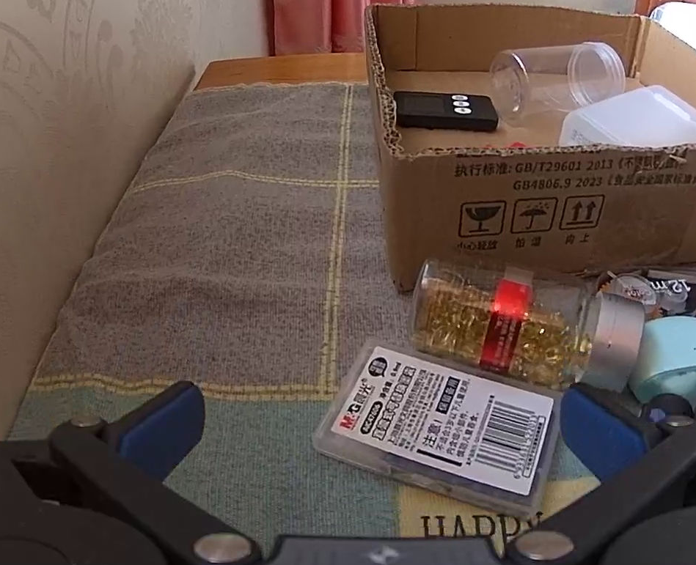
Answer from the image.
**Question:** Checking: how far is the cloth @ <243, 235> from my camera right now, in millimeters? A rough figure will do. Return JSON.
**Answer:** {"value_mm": 292}

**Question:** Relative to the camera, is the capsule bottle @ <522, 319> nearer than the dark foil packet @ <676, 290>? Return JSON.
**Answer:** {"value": true}

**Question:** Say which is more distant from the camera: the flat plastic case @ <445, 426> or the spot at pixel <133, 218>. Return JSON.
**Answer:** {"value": "spot at pixel <133, 218>"}

